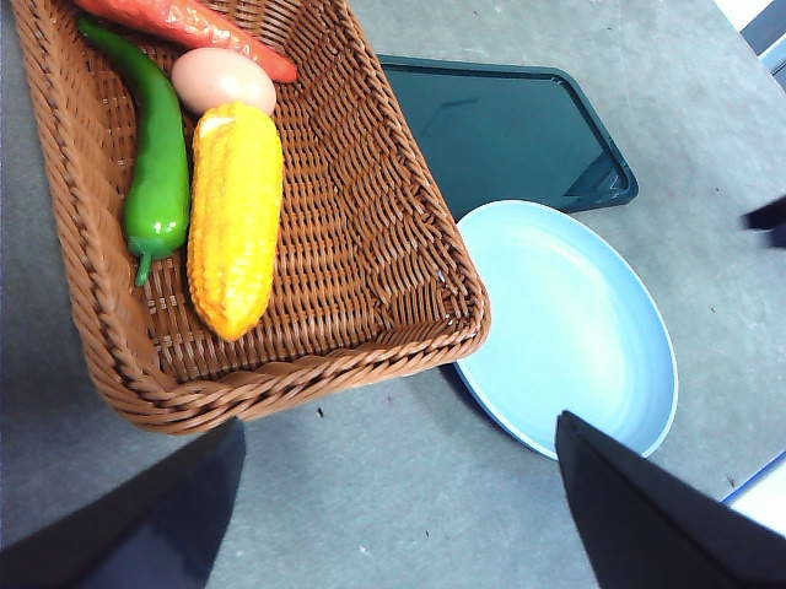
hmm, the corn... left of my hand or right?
Should be left.

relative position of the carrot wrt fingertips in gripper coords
Roughly 12.8 cm left, 10.8 cm up and 26.0 cm forward.

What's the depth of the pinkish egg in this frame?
That's 32.3 cm.

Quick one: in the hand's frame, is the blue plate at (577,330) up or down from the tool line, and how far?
The up/down offset of the blue plate at (577,330) from the tool axis, in the tool frame, is 10.2 cm down.

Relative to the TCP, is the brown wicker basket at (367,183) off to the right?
No.

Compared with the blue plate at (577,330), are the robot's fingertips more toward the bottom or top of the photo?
The robot's fingertips are nearer the bottom of the photo than the blue plate at (577,330).

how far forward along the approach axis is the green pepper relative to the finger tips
18.9 cm.

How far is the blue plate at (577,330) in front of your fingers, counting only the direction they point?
Approx. 28.2 cm.

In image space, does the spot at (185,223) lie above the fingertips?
Yes.

